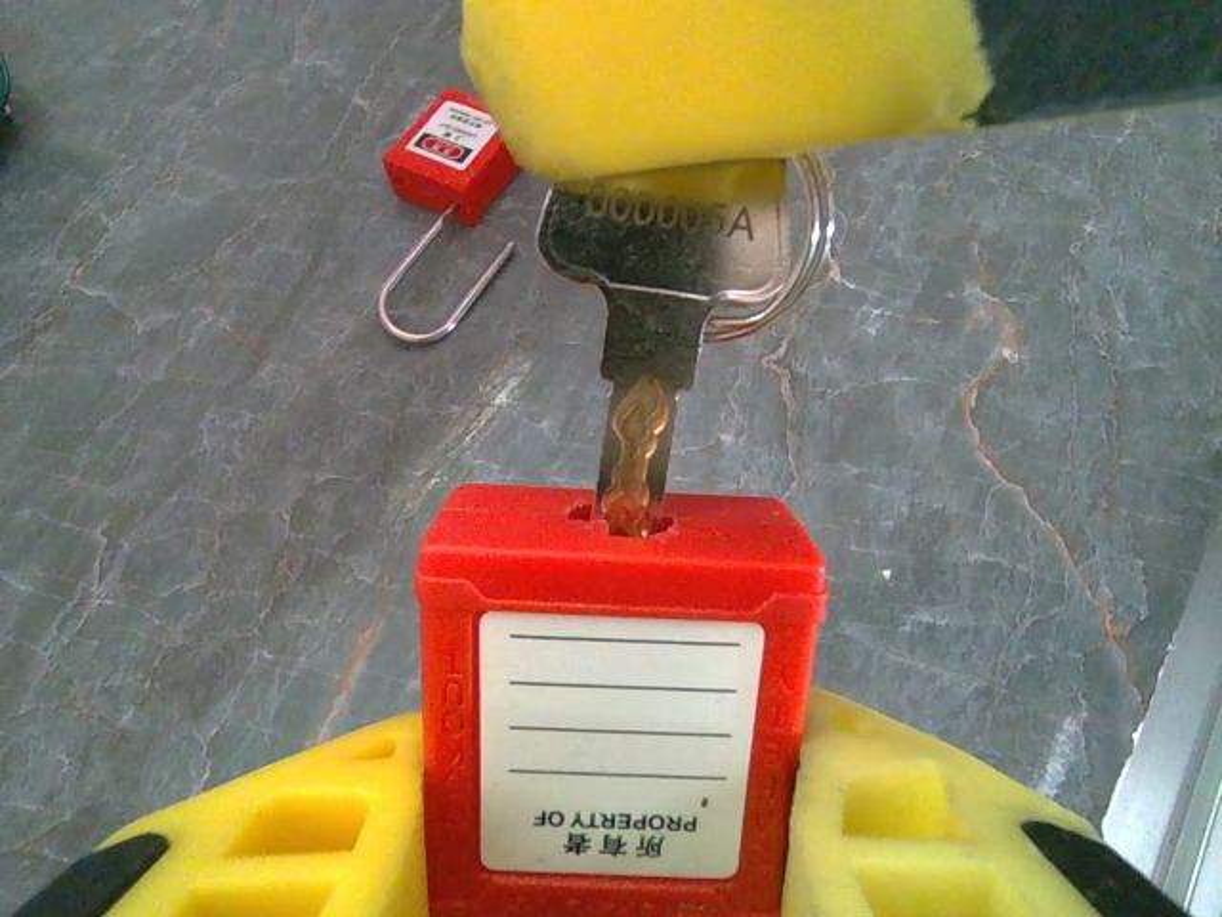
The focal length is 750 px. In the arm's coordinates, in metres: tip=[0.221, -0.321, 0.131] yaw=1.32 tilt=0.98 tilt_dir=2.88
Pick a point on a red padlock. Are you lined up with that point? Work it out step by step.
Red padlock: at (623, 726)
Going straight down, the gripper lands at: (611, 738)
Gap right in the image ≈ 0.001 m
Gap up in the image ≈ -0.003 m
Image right, in the arm's axes = (cos(yaw), sin(yaw)) = (cos(1.32), sin(1.32)) = (0.248, 0.969)
Image up, in the arm's axes = (-sin(yaw), cos(yaw)) = (-0.969, 0.248)
Move = gap right * image right + gap up * image up = 0.001 * (0.248, 0.969) + (-0.003) * (-0.969, 0.248) = (0.003, 0.000) m
New position = tip + move = (0.221, -0.321) + (0.003, 0.000) = (0.224, -0.321) m
Distance to move = sqrt(0.003^2 + 0.000^2) = 0.003 m
Lined up (within 0.02 m)? 0.003 < 0.02, so yes
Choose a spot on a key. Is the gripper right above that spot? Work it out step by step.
Key: at (640, 363)
Going straight down, the gripper lands at: (611, 738)
Gap right in the image ≈ 0.003 m
Gap up in the image ≈ 0.028 m
Image right, in the arm's axes = (cos(yaw), sin(yaw)) = (cos(1.32), sin(1.32)) = (0.248, 0.969)
Image up, in the arm's axes = (-sin(yaw), cos(yaw)) = (-0.969, 0.248)
Move = gap right * image right + gap up * image up = 0.003 * (0.248, 0.969) + 0.028 * (-0.969, 0.248) = (-0.026, 0.010) m
New position = tip + move = (0.221, -0.321) + (-0.026, 0.010) = (0.195, -0.311) m
Distance to move = sqrt((-0.026)^2 + 0.010^2) = 0.028 m
Lined up (within 0.02 m)? 0.028 >= 0.02, so no
